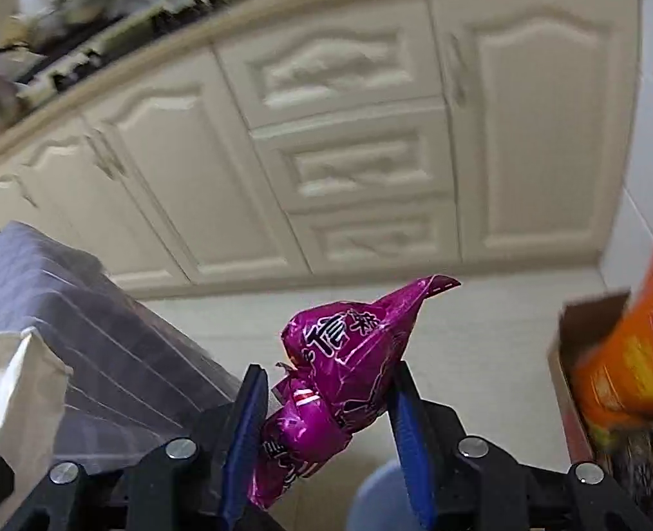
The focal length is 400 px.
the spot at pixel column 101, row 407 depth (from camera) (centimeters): 27.1
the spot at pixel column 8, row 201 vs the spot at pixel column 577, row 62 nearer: spot at pixel column 577, row 62
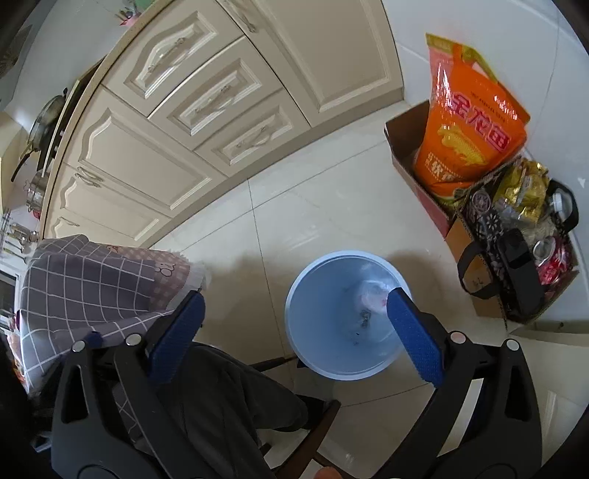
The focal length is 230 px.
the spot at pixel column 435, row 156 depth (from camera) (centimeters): 45.4
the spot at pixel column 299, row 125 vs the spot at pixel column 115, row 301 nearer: spot at pixel column 115, row 301
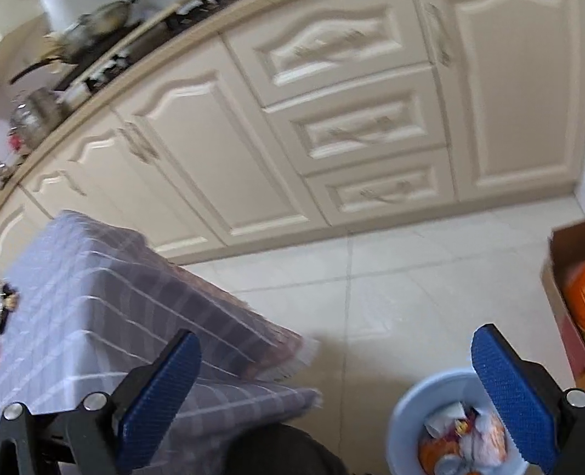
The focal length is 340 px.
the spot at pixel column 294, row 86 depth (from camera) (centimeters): 70.5
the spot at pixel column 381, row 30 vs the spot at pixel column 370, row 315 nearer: spot at pixel column 381, row 30
